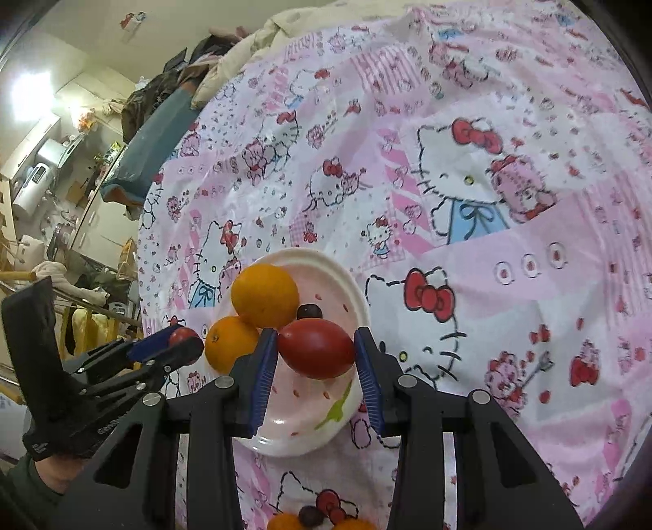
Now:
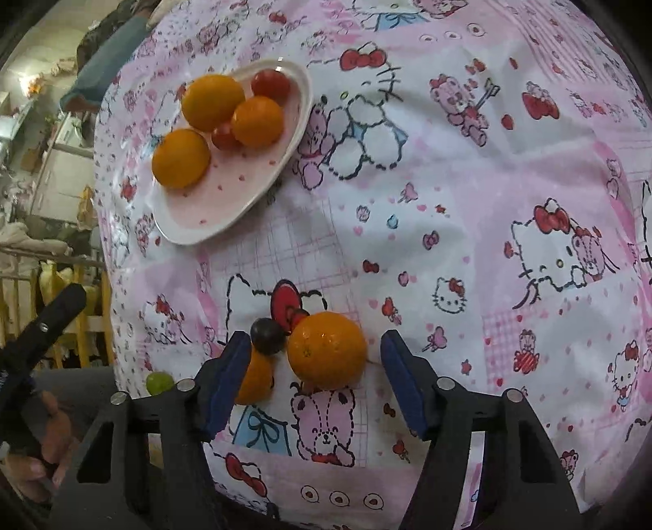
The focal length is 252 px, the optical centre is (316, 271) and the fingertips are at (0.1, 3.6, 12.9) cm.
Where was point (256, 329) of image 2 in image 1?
[302, 512]
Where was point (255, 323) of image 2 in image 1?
[302, 508]
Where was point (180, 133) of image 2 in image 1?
[230, 324]
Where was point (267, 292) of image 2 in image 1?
[314, 492]
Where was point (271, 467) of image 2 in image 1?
out of view
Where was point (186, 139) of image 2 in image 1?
[237, 335]
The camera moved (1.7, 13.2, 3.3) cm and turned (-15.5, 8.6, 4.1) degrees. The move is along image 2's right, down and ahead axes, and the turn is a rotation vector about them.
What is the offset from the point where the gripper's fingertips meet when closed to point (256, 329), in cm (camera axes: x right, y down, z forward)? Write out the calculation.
Match in image 1: (302, 512)
Lens distortion: too large to triangulate
Estimated depth ~ 16.0 cm
Right of the camera = (x - centre x) * depth / focal length = (256 - 316) * 16.0 / 252 = -3.8 cm
Down from the camera = (y - centre y) * depth / focal length = (329 - 271) * 16.0 / 252 = 3.7 cm
From the fingertips = (right, down, depth) - fingertips = (-3.8, 3.7, 16.0) - (0.1, 3.6, 12.9) = (-3.9, 0.1, 3.1) cm
If I closed now, would that point be between the fingertips? no
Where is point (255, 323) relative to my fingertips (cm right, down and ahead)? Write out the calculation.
Match in image 1: (302, 508)
Lens distortion: too large to triangulate
Estimated depth ~ 16.2 cm
Right of the camera ~ -4.0 cm
Down from the camera ~ 3.5 cm
From the fingertips = (right, down, depth) - fingertips = (-4.0, 3.5, 16.2) - (0.1, 3.6, 12.9) = (-4.1, -0.1, 3.3) cm
If I closed now, would that point be between the fingertips? no
